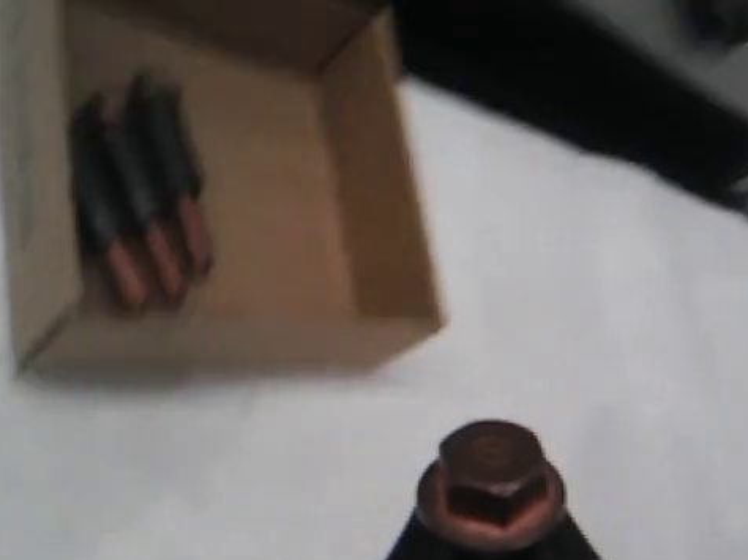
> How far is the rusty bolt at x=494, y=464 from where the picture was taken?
9.4 centimeters
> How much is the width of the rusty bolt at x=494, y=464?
1.3 centimeters
